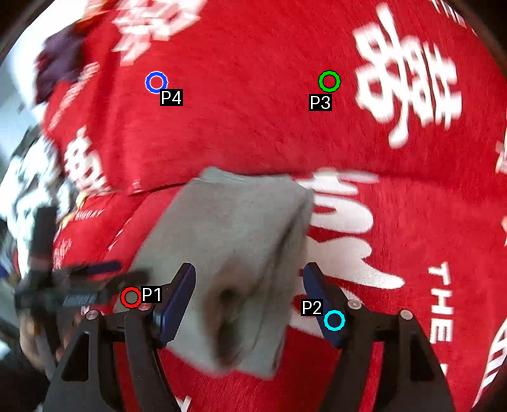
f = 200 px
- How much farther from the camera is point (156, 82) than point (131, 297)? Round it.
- The offset in depth of point (156, 82) relative to point (131, 297) is 6 centimeters.
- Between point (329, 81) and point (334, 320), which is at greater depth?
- Looking at point (329, 81) and point (334, 320), the one further back is point (329, 81).
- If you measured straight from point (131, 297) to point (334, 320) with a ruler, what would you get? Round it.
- Going straight from point (131, 297) to point (334, 320) covers 23 centimeters.
